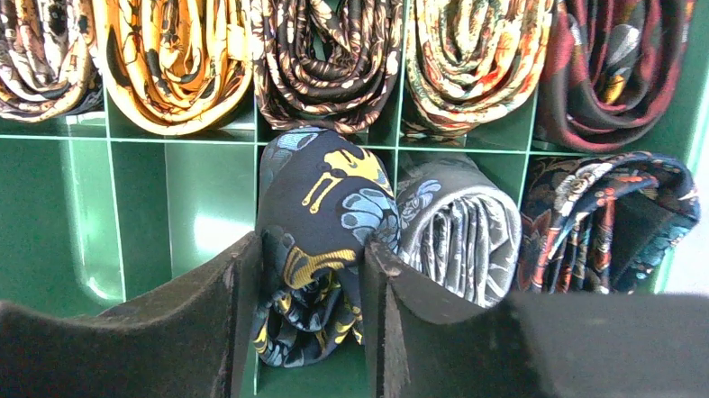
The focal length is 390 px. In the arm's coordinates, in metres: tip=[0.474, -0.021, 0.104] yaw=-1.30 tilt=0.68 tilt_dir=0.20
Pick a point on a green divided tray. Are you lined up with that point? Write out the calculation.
Green divided tray: pixel (95, 205)
Spot straight below the gripper: (307, 240)
Offset right in the picture ≈ -0.122 m
Offset up in the picture ≈ -0.003 m
Picture right, in the arm's axes = (cos(yaw), sin(yaw)) = (cos(-1.30), sin(-1.30)) = (0.267, -0.964)
Picture up, in the arm's axes = (-sin(yaw), cos(yaw)) = (0.964, 0.267)
Move = offset right × picture right + offset up × picture up = -0.122 × (0.267, -0.964) + (-0.003) × (0.964, 0.267) = (-0.035, 0.117) m
Target = tip + move = (0.474, -0.021) + (-0.035, 0.117) = (0.439, 0.096) m
Length of the move = √((-0.035)² + 0.117²) = 0.122 m
Lined up (within 0.02 m)? 0.122 ≥ 0.02, so no
